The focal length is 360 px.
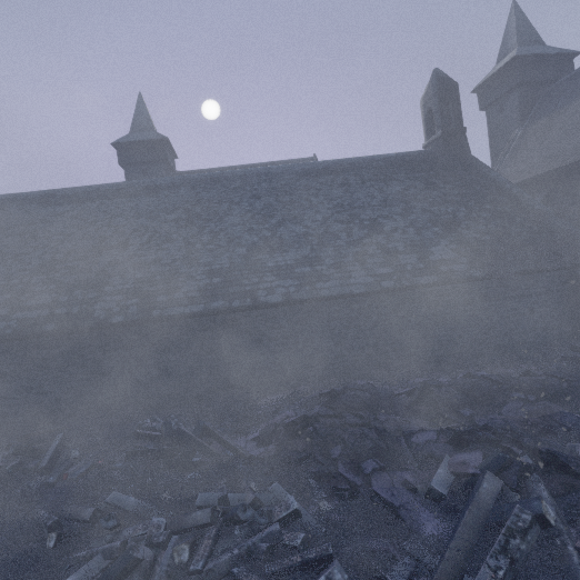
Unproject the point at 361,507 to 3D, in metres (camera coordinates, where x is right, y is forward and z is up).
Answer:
(0.97, 5.14, -2.99)

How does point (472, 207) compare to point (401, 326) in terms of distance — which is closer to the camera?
point (401, 326)

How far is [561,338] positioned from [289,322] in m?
9.18

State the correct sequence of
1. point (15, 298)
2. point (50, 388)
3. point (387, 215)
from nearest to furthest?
point (50, 388), point (15, 298), point (387, 215)

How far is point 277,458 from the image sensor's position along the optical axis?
6.87 m

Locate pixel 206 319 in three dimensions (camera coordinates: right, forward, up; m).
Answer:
(-2.65, 11.07, -0.90)

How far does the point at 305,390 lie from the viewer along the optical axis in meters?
10.8

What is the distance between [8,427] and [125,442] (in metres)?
5.19

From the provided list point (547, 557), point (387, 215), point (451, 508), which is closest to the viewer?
point (547, 557)

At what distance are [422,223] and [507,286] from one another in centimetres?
362

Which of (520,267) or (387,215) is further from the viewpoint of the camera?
(387,215)

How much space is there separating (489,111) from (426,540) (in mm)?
29266

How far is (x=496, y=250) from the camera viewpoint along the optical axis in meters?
12.1

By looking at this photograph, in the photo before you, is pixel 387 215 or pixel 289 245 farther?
pixel 387 215

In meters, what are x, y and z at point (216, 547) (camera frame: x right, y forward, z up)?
(-0.98, 4.78, -3.34)

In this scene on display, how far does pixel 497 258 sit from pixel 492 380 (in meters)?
4.81

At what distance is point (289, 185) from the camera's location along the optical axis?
16.3m

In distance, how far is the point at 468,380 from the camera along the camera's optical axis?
8623 millimetres

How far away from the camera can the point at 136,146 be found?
88.5ft

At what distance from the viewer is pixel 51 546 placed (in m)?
4.88

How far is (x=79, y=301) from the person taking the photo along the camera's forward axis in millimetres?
11188

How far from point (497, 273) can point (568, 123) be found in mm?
13561

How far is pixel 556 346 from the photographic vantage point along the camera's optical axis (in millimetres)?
11726
